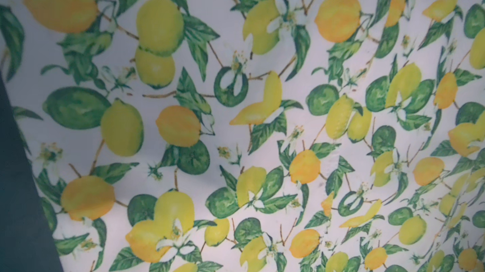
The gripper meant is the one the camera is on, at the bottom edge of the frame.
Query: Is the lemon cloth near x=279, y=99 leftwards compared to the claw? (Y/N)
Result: N
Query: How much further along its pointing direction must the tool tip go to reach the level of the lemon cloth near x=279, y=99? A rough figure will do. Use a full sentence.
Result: Measured along the approach axis, the fingertips are short of the lemon cloth near x=279, y=99 by 7 centimetres.
